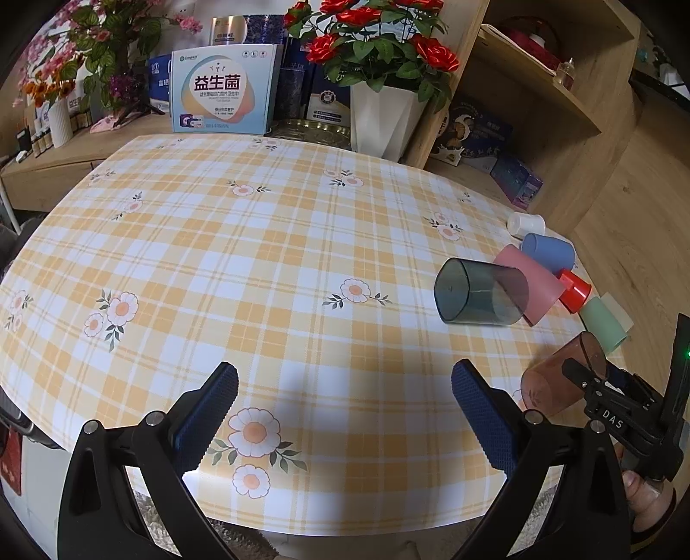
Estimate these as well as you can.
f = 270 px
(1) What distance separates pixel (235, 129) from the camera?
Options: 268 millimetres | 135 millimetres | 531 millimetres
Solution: 531 millimetres
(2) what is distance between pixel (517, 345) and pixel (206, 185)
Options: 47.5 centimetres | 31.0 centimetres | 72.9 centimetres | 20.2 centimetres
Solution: 47.5 centimetres
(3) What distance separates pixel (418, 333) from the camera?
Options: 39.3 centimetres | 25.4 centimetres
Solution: 25.4 centimetres
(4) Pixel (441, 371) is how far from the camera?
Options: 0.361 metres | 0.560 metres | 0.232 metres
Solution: 0.232 metres
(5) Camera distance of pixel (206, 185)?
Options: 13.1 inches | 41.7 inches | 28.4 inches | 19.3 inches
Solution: 13.1 inches
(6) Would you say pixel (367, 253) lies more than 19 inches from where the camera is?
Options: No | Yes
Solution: No
